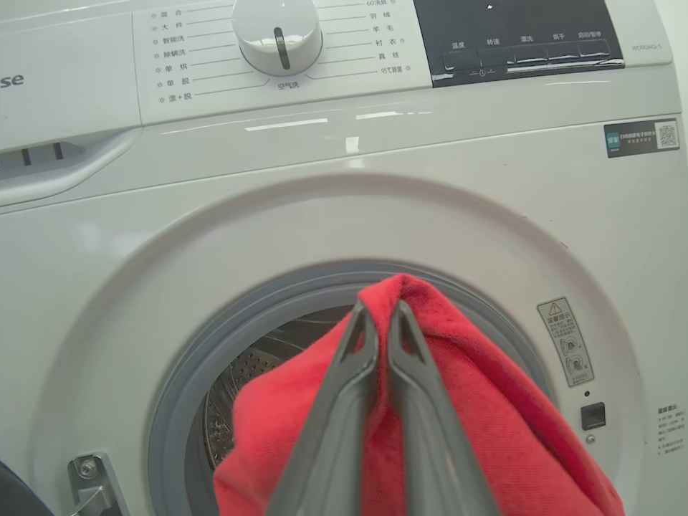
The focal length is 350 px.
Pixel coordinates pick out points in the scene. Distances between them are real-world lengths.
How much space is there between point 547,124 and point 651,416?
0.242 meters

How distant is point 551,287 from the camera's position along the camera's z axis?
250mm

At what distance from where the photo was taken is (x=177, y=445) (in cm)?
25.7

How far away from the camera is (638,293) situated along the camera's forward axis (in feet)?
0.765

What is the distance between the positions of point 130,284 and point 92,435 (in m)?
0.116

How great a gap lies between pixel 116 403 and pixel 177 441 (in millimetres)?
50

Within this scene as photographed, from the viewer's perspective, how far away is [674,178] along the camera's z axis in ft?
0.725

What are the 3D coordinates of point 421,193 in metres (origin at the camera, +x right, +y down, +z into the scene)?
(0.053, -0.043, 0.236)

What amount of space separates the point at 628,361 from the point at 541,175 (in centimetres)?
16.6

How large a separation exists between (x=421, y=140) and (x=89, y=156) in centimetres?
20.5

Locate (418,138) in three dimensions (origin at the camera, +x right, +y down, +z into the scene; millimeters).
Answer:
(47, -75, 219)

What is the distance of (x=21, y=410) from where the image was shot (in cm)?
24.0

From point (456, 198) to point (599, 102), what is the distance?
0.388ft

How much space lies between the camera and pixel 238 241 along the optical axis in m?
0.249

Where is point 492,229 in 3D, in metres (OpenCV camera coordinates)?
(0.108, -0.021, 0.245)

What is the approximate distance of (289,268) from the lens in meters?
0.251

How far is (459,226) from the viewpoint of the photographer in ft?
0.806

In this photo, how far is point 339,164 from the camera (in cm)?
22.2
